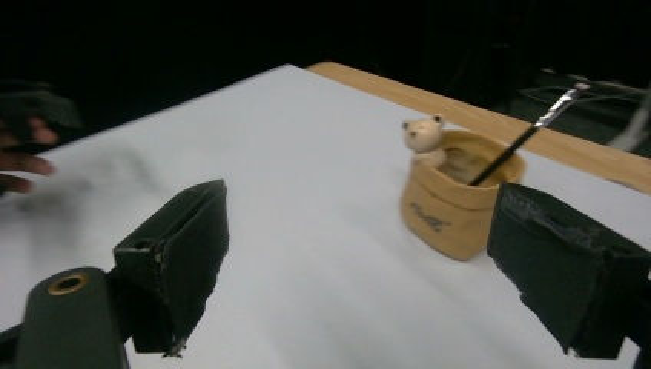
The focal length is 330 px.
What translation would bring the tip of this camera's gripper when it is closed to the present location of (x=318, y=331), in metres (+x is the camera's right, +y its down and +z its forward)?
(-0.013, 0.096, 0.120)

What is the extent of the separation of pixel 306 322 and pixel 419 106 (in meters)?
0.388

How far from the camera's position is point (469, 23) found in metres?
1.402

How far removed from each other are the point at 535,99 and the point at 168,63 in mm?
1779

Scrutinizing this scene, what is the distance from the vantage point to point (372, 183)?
35.2cm

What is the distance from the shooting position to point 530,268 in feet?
0.251

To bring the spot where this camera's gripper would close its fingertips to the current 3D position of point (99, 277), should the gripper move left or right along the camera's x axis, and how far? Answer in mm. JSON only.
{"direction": "left", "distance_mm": 50}

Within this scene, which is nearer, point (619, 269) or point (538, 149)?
point (619, 269)

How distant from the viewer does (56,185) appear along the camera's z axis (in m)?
0.407

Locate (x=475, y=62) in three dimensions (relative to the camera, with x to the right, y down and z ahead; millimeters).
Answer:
(670, -543, 1481)

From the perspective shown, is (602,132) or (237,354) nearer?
(237,354)

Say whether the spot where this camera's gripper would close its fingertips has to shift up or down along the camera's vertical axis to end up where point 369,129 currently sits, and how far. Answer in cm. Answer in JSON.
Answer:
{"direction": "up", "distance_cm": 7.7}

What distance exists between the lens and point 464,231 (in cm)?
24.3

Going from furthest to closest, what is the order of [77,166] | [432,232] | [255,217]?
1. [77,166]
2. [255,217]
3. [432,232]

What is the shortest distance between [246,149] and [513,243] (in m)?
0.383

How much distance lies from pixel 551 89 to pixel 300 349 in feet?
7.018

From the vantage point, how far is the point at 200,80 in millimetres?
994

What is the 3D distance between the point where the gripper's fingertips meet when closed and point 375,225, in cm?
19.8

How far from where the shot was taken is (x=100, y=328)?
4.9 cm

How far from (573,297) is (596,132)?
185.2cm

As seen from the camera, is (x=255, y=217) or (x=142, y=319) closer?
(x=142, y=319)

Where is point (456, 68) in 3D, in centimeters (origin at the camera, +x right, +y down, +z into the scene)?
(60.0, -52.6, 151.4)

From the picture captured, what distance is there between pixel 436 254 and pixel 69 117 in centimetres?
35.5

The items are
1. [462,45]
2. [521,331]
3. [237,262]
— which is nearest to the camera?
[521,331]

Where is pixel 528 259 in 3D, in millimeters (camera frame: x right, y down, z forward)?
(47, 17, 77)

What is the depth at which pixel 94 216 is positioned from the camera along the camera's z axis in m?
0.355

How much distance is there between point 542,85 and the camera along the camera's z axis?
1875 millimetres
